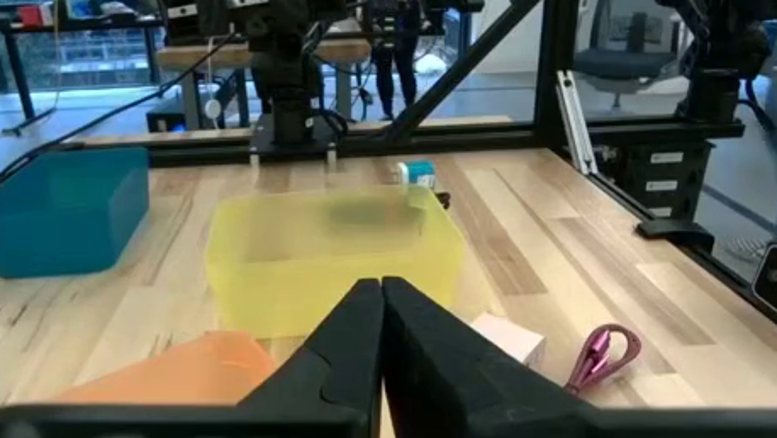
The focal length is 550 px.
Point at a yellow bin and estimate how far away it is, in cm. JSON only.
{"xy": [299, 243], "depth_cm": 50.1}
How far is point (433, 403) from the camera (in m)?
0.07
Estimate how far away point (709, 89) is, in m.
0.82
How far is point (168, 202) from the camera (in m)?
0.66
